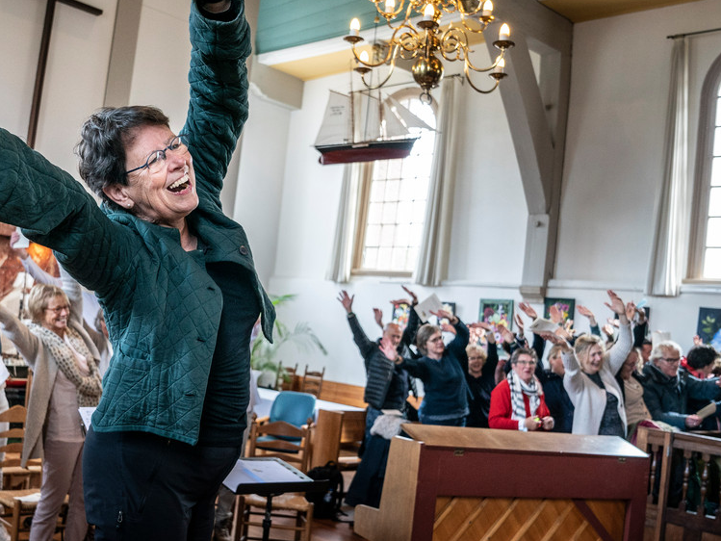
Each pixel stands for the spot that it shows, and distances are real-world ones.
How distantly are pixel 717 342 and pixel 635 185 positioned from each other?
6.64ft

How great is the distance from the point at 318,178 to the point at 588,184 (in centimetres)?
491

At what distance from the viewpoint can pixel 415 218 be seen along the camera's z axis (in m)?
12.3

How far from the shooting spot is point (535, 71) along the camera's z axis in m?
10.9

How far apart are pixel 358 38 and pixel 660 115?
5290mm

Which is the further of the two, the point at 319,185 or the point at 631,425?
the point at 319,185

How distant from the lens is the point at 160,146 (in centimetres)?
129

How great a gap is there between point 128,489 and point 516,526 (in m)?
2.57

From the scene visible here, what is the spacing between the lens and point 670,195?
9266mm

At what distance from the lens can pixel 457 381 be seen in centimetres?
626

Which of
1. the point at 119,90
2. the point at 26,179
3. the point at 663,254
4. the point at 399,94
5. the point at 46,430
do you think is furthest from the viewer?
the point at 399,94

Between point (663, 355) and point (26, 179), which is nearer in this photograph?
point (26, 179)

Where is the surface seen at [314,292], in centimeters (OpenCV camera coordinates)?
(-75, 35, 1333)

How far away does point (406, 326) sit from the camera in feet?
24.1

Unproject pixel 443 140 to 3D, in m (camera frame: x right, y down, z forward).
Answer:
(1.13, -1.79, 11.61)

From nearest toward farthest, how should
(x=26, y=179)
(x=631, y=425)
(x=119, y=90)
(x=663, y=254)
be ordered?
(x=26, y=179)
(x=631, y=425)
(x=119, y=90)
(x=663, y=254)

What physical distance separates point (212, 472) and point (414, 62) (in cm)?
472

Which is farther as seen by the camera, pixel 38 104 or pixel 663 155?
pixel 663 155

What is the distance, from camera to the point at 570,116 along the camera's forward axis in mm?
10417

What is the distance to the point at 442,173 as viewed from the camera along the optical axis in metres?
11.5

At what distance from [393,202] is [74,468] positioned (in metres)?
9.08

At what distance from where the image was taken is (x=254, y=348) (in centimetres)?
1203

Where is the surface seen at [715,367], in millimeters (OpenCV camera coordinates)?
(3180, 874, 7679)
